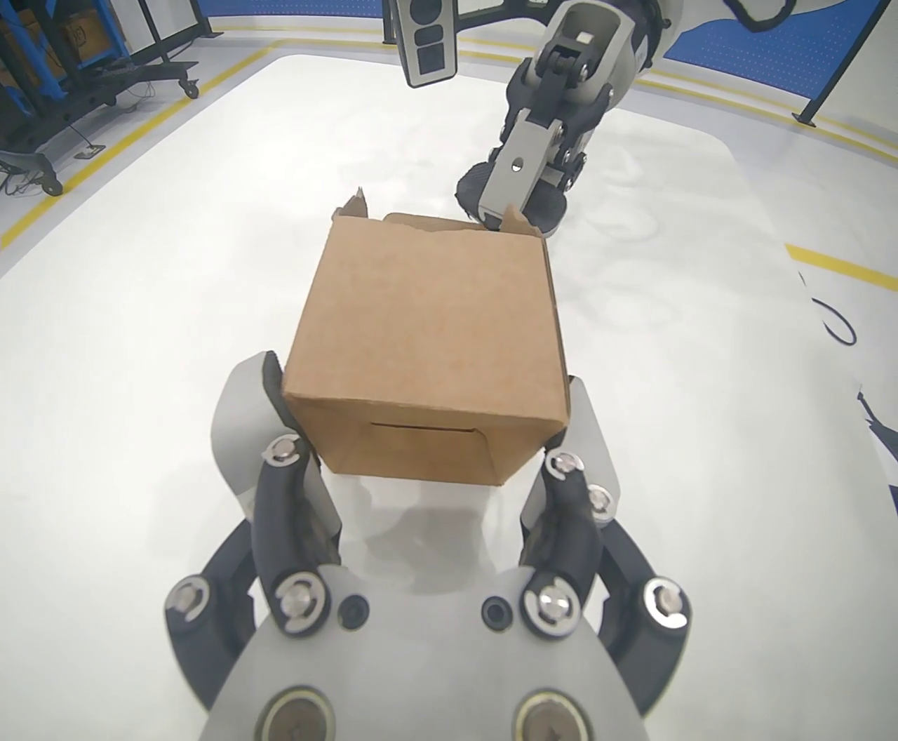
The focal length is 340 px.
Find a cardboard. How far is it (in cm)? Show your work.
Location: (425, 363)
Endpoints: (299, 324), (563, 360)
Size in the image = √((563 - 299)² + (360 - 324)²) = 266 px
Actual size ≈ 7.9 cm
Depth = focal length × actual size / size in the image = 340 × 7.9 / 266 = 10.1 cm
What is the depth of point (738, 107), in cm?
208.0
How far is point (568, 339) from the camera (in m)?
0.204
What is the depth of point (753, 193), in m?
0.324
